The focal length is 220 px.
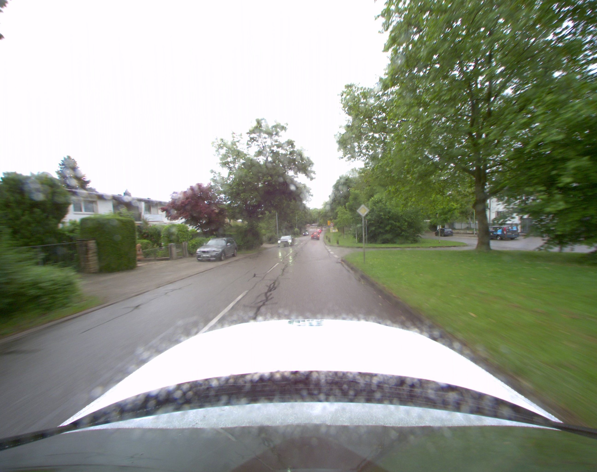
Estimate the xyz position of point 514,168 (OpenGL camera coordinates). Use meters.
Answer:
(9.46, 2.92, -9.97)

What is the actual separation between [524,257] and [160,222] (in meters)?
31.6

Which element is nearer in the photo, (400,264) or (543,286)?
(543,286)

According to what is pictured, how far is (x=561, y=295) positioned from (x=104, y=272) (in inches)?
605

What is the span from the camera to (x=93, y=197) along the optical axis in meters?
20.2

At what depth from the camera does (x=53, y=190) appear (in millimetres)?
11120

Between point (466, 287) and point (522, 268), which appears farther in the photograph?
point (522, 268)

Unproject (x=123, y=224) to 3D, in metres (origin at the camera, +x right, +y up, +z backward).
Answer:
(-8.88, 0.50, -11.05)

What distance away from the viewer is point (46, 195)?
10.9 m

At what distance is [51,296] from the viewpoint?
521cm

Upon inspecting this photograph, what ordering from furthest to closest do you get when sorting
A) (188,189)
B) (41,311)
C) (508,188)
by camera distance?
1. (188,189)
2. (508,188)
3. (41,311)

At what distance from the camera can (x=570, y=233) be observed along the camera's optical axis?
32.2 feet

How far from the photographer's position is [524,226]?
32.1 feet

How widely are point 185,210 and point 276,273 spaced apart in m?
15.7

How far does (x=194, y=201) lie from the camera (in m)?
20.9

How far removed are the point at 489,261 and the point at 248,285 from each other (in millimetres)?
9287

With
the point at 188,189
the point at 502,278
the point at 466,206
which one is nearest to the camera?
the point at 502,278

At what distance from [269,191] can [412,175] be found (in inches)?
587

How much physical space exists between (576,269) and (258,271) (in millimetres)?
10778

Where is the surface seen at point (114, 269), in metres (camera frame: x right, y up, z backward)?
(-8.80, -1.59, -10.45)

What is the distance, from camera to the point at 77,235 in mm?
11385

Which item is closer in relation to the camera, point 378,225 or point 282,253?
point 282,253

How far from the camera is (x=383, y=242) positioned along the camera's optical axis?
1143 inches
